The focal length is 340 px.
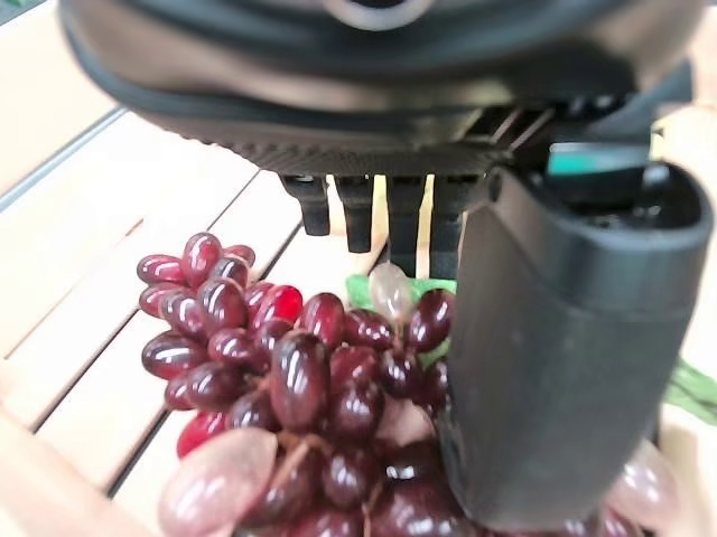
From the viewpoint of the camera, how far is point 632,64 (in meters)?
0.044

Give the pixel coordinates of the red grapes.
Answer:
(304, 382)

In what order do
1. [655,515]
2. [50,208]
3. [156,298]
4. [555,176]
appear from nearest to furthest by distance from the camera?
[555,176] → [655,515] → [156,298] → [50,208]

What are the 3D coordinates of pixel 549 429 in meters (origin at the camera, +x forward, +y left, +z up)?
(0.061, -0.031, -0.027)

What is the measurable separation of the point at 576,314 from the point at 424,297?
90mm

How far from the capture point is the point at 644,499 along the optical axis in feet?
0.349

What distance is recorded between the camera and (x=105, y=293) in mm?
206

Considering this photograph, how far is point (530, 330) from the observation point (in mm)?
61

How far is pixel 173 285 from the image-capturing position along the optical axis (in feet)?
0.539

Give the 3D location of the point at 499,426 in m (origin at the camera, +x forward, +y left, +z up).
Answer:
(0.070, -0.026, -0.031)

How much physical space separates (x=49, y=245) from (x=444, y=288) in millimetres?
251

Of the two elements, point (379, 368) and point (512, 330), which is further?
point (379, 368)

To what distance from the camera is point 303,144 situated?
2.56 inches

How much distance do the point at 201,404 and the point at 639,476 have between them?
156mm

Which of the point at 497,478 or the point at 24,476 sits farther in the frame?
the point at 24,476

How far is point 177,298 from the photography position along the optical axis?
14.9 cm

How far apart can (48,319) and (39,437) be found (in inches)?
2.84

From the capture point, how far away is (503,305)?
0.210 ft
